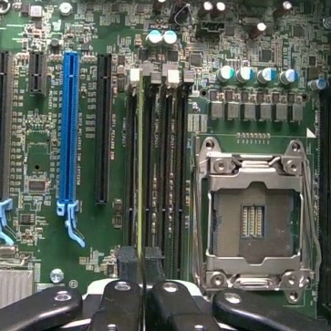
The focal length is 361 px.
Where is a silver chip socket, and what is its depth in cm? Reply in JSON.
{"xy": [252, 215], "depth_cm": 22.6}
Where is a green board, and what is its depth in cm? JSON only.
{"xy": [39, 2], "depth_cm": 22.7}
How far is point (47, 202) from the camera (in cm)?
22.2
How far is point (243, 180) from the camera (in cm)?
22.1
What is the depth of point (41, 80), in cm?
21.6
